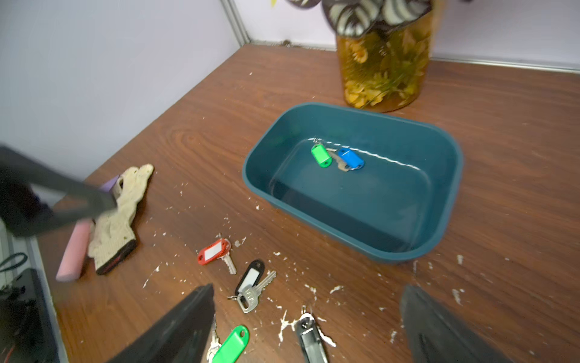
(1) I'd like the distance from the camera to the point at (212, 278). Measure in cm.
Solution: 28.2
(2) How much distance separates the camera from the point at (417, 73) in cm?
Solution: 33.1
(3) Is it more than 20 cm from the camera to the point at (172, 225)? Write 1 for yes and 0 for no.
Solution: 1
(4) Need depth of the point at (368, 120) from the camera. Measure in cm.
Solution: 29.7
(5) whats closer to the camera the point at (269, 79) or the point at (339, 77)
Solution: point at (339, 77)
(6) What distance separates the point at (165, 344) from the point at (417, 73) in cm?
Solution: 41.5
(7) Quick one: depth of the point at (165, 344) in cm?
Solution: 6.2
